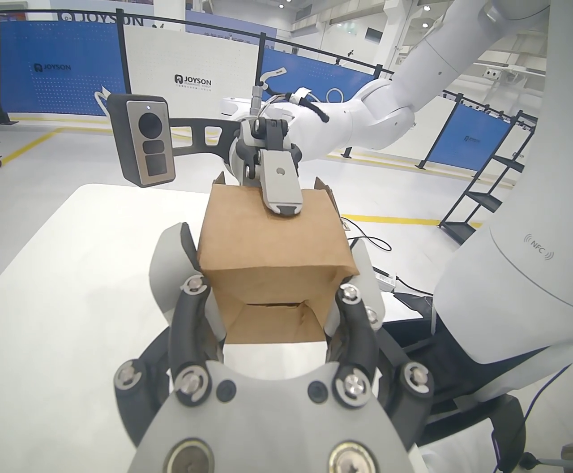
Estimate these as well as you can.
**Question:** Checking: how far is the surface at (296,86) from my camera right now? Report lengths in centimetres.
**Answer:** 249.6

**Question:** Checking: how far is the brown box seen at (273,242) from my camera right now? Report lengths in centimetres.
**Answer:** 10.5

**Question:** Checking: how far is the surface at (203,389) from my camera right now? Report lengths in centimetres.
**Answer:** 5.7

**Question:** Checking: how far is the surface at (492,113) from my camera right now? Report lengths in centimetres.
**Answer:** 315.2

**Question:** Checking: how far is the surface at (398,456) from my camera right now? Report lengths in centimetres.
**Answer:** 4.5

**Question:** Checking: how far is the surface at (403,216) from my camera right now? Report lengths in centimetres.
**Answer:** 207.4

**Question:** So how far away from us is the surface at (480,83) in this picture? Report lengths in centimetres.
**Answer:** 349.7

